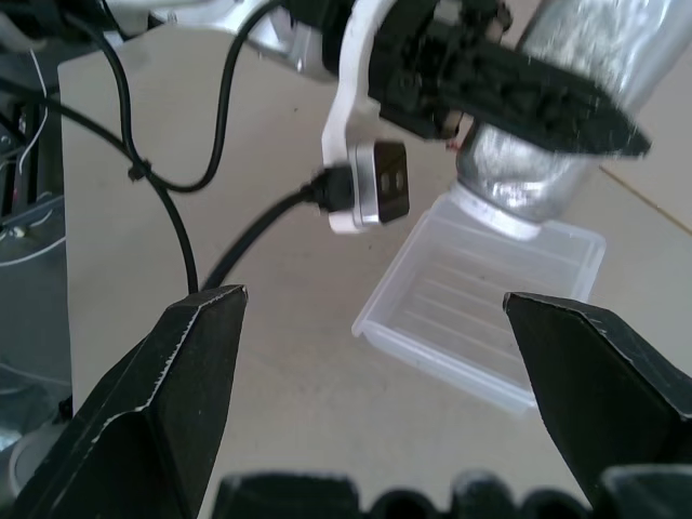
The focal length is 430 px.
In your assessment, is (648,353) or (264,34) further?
(264,34)

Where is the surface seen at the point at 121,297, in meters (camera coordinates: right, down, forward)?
(-0.162, 0.027, 0.313)

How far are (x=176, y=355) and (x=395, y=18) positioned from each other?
0.135 meters

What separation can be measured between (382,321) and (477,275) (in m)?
0.067

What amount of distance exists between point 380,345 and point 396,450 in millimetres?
59

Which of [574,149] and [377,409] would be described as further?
[377,409]

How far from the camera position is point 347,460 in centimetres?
22.4

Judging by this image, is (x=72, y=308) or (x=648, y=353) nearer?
(x=648, y=353)

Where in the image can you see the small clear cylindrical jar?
(526, 175)

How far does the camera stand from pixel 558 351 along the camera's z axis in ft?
0.271

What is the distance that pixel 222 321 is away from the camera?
87mm

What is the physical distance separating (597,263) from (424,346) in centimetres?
11.2

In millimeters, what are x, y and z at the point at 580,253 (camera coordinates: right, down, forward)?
(147, -4, 261)

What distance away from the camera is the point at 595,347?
72 millimetres

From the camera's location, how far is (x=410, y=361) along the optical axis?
246mm

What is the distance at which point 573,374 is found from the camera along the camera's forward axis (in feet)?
0.254

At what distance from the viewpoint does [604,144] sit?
134mm

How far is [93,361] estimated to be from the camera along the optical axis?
28.7 centimetres
